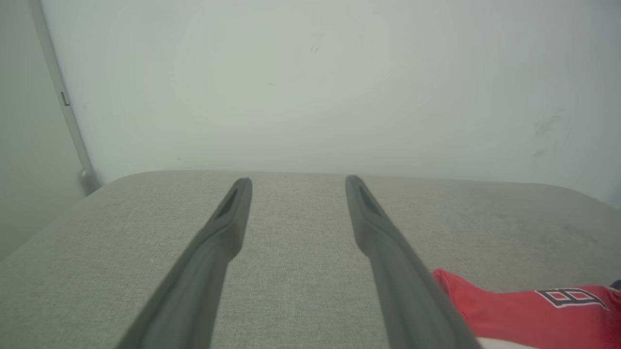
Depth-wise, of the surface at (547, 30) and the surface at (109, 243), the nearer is the surface at (109, 243).
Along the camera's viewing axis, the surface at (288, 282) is 25.7 cm out.
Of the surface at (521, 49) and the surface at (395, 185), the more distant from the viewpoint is the surface at (521, 49).
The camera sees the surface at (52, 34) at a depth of 54.3 cm.
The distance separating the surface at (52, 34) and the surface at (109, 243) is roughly 62.3 cm.
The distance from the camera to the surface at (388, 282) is 6.4 cm.
